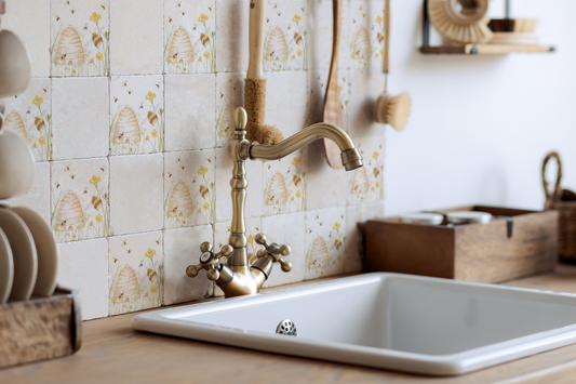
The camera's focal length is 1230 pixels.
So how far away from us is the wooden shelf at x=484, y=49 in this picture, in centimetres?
approximately 212 cm
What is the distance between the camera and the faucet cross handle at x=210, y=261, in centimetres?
approximately 172 cm
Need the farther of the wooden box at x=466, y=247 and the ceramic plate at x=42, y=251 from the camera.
the wooden box
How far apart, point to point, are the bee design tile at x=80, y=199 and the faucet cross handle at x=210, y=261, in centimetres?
approximately 21 cm
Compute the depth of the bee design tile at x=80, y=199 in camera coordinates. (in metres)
approximately 1.63 m
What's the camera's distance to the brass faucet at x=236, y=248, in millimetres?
approximately 1760 mm
